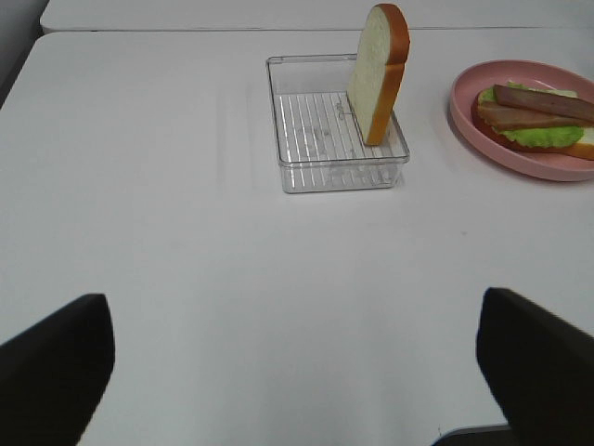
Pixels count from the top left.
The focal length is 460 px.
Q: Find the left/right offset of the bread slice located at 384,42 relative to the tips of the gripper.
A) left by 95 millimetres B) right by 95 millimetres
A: B
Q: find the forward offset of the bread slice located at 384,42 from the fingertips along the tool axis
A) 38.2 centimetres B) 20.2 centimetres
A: A
